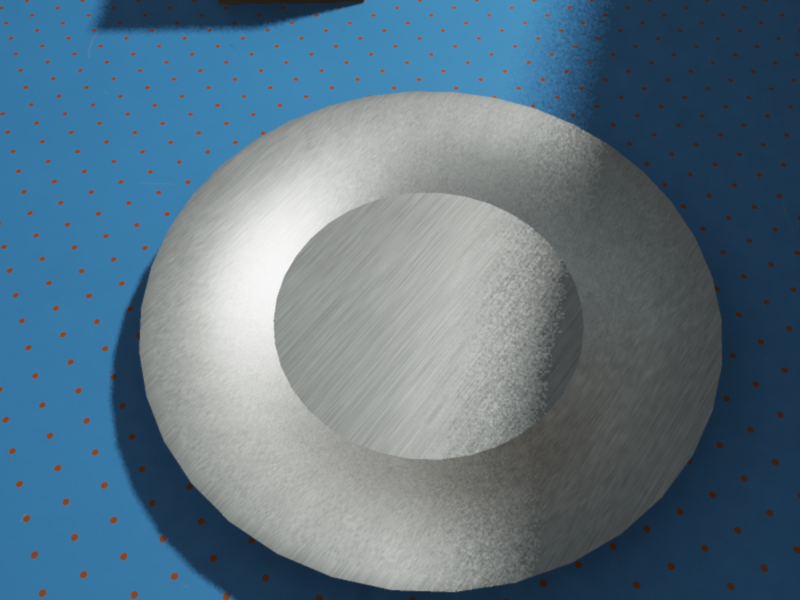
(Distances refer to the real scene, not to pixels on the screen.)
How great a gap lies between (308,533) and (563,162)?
13.8cm

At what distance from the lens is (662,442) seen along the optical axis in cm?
19.1

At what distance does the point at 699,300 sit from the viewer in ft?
0.696

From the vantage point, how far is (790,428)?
8.15 inches

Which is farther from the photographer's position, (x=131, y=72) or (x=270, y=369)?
(x=131, y=72)

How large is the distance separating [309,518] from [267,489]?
0.043 ft

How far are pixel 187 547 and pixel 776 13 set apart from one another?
0.934 feet

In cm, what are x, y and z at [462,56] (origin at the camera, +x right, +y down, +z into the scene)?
(2.3, -9.1, 28.8)

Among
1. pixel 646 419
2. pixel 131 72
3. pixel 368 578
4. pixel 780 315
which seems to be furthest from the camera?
pixel 131 72

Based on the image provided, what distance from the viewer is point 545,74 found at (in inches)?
11.09

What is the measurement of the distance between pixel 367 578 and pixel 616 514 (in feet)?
0.198

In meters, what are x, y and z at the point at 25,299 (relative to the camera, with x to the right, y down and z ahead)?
(-0.114, 0.000, 0.233)

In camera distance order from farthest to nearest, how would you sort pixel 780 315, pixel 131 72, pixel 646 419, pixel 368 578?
pixel 131 72 → pixel 780 315 → pixel 646 419 → pixel 368 578

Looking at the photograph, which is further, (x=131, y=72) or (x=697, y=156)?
(x=131, y=72)

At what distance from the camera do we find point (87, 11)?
0.305 m

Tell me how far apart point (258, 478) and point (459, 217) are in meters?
0.103

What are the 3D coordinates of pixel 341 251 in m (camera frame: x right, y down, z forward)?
(-0.018, -0.015, 0.236)

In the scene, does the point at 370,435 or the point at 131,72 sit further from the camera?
the point at 131,72

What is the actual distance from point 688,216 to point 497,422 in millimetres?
98

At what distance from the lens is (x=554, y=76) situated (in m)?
0.281

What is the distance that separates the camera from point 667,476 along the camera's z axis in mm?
185

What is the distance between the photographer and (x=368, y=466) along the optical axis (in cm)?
19.6

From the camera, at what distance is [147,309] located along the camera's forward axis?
213mm
